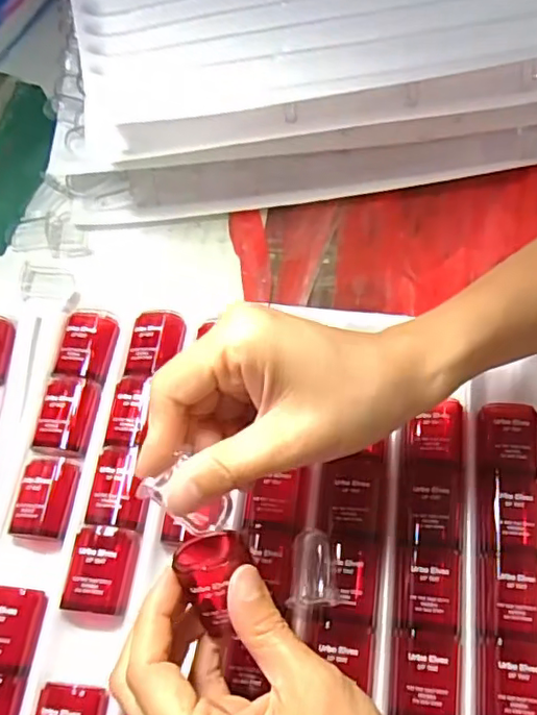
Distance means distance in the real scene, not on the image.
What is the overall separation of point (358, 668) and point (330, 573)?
0.045 meters

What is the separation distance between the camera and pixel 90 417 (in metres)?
0.360

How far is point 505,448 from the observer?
0.315m

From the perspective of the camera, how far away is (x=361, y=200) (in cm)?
45.5

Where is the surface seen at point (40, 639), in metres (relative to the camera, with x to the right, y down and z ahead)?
(-0.112, 0.143, 0.310)

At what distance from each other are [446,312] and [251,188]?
238 millimetres

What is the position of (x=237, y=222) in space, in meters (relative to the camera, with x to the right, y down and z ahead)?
(-0.019, -0.095, 0.461)

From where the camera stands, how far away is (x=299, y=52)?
368 millimetres

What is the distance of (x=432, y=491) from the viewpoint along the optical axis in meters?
0.310

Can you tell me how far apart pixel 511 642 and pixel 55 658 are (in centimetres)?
22.3

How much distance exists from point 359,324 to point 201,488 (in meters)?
0.170

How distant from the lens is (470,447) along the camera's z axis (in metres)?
0.317

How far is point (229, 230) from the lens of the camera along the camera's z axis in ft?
1.500

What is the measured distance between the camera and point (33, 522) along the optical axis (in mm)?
327

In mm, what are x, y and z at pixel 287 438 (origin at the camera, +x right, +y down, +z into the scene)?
(9, 32, 232)

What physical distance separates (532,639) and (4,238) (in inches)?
17.01

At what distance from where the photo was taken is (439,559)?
0.970 ft
